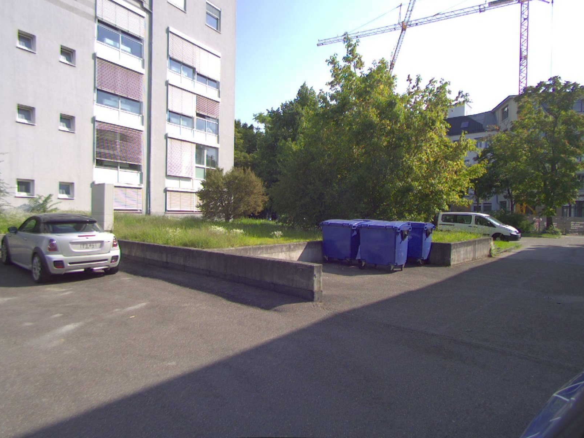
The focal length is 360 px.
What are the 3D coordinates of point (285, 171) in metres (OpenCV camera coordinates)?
(-0.33, -2.14, 16.96)

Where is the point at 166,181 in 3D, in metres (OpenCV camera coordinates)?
(-7.54, -2.18, 21.30)

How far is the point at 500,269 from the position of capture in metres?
10.9

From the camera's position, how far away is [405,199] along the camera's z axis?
14740mm

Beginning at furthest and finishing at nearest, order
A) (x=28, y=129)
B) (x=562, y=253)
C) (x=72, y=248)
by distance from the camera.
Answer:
(x=562, y=253), (x=28, y=129), (x=72, y=248)

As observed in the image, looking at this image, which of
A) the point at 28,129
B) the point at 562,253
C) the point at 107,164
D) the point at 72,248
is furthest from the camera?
the point at 107,164

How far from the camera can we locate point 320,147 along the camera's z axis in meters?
16.7

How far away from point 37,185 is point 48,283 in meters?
10.8

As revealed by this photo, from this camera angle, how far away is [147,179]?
66.0 ft

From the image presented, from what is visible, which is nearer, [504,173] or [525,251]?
[525,251]

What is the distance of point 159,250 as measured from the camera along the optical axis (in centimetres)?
890

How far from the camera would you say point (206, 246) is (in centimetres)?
867

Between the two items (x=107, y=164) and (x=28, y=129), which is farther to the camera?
(x=107, y=164)

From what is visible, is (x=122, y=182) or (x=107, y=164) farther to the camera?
(x=107, y=164)

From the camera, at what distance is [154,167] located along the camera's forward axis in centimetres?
2052

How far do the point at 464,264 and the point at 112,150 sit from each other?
16.9 metres

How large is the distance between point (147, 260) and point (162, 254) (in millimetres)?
739

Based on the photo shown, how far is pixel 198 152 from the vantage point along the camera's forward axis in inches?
1121

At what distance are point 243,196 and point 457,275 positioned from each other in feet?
41.1

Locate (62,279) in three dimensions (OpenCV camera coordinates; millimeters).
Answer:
(-4941, 1245, 7557)

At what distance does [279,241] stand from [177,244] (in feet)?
10.4

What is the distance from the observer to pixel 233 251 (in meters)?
7.31

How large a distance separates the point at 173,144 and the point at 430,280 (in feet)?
57.1
